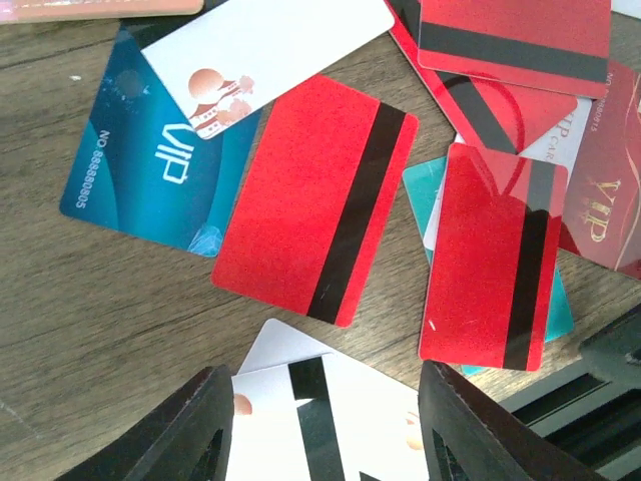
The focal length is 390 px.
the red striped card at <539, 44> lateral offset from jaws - 0.088 m to the right
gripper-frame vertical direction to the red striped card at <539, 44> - up
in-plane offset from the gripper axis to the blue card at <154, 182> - 0.059 m to the left, then 0.034 m up
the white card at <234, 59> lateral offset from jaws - 0.033 m to the left
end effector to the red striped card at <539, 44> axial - 0.109 m
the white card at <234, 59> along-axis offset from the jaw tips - 0.081 m
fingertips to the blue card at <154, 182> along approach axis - 0.059 m
